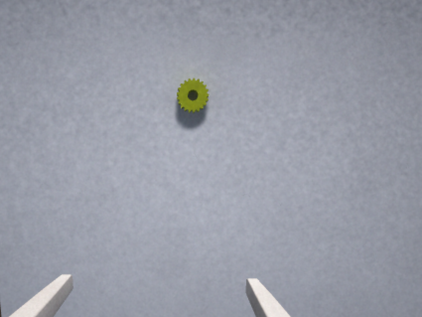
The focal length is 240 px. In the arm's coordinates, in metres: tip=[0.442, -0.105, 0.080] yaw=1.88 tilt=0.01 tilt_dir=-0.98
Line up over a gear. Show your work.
Gear: pixel (196, 89)
Going straight down, the gripper lands at: (170, 216)
Gap right in the picture ≈ 0.023 m
Gap up in the picture ≈ 0.120 m
Picture right, in the arm's axes = (cos(yaw), sin(yaw)) = (cos(1.88), sin(1.88)) = (-0.304, 0.953)
Picture up, in the arm's axes = (-sin(yaw), cos(yaw)) = (-0.953, -0.304)
Move = gap right × picture right + gap up × picture up = 0.023 × (-0.304, 0.953) + 0.120 × (-0.953, -0.304) = (-0.121, -0.015) m
New position = tip + move = (0.442, -0.105) + (-0.121, -0.015) = (0.321, -0.120) m
Length of the move = √((-0.121)² + (-0.015)²) = 0.122 m
Already lined up (within 0.02 m)? 0.122 ≥ 0.02, so no
